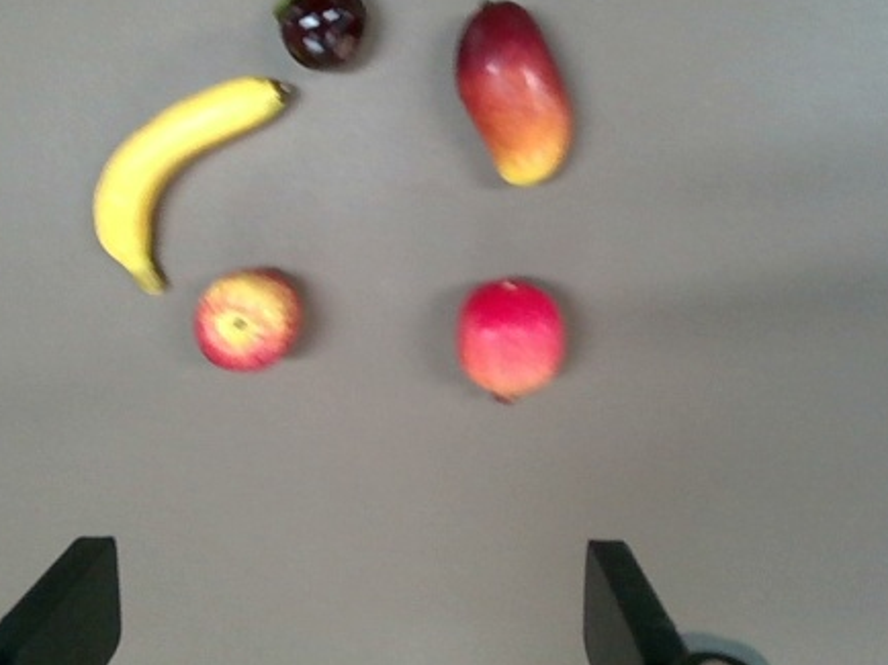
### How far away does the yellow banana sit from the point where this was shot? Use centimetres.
It's 57 centimeters away.

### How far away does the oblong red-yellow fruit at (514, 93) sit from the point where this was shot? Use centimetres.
It's 51 centimeters away.

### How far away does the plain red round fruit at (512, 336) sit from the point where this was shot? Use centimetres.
It's 53 centimeters away.

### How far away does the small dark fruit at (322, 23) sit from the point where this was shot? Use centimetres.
It's 53 centimeters away.

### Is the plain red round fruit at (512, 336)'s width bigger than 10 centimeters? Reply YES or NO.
NO

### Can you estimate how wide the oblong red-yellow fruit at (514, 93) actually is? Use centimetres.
Around 7 centimeters across.

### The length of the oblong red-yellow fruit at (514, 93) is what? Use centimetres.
It comes to about 12 centimeters.

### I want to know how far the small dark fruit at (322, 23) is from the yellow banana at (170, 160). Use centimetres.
About 15 centimeters.

